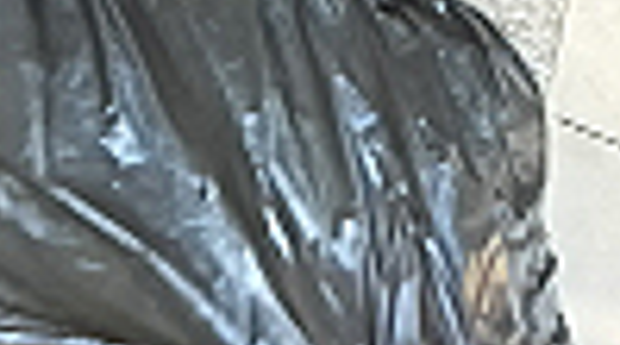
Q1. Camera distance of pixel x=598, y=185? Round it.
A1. roughly 121 cm

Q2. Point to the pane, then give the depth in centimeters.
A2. no pane in this image

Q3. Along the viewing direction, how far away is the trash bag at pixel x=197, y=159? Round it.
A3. roughly 14 cm

